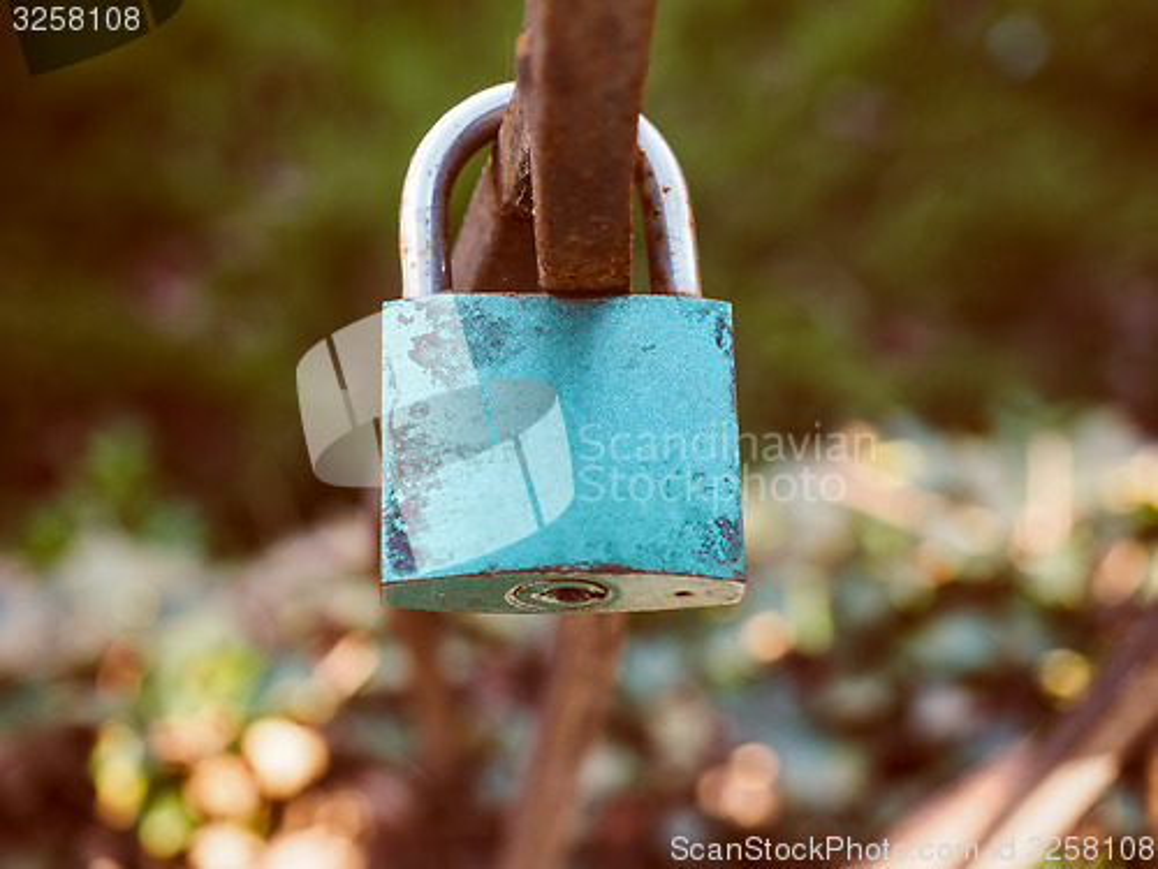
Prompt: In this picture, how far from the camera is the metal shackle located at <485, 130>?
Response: About 17.8 cm

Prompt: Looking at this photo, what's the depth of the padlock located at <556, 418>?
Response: About 17.1 cm

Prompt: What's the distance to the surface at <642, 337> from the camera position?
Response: About 17.5 cm

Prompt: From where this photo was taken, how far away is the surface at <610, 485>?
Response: About 17.0 cm

